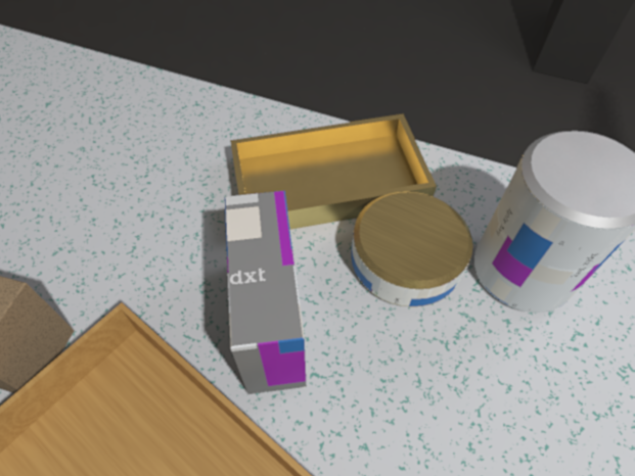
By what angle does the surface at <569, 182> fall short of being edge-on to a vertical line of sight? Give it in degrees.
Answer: 90°
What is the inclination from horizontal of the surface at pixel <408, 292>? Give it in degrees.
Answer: 89°
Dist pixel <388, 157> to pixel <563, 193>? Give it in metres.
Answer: 0.18 m
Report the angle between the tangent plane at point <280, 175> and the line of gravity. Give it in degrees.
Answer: 90°
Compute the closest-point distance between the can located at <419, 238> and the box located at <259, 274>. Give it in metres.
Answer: 0.05 m
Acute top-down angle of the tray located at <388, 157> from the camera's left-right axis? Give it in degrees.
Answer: 12°
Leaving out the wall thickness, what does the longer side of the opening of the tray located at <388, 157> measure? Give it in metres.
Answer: 0.14 m
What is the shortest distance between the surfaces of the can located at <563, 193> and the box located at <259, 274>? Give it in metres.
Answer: 0.14 m
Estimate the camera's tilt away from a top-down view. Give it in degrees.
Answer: 35°
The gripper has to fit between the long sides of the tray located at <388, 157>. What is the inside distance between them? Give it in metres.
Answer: 0.08 m
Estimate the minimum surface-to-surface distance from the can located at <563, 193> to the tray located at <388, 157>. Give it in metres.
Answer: 0.05 m
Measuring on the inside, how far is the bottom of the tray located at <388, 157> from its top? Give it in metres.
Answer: 0.02 m
